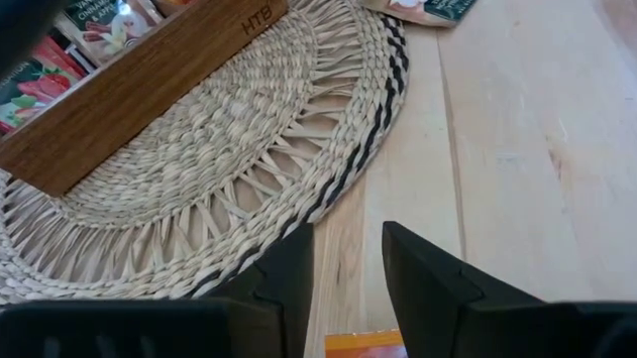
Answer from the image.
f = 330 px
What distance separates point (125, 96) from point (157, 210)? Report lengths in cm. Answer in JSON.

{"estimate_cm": 9.3}

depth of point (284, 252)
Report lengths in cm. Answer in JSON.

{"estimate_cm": 8.1}

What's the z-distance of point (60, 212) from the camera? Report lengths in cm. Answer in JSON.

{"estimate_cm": 22.8}

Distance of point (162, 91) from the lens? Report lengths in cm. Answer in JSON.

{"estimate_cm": 24.8}

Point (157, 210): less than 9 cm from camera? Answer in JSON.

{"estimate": false}

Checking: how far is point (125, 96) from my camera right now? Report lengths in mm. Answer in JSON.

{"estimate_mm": 233}

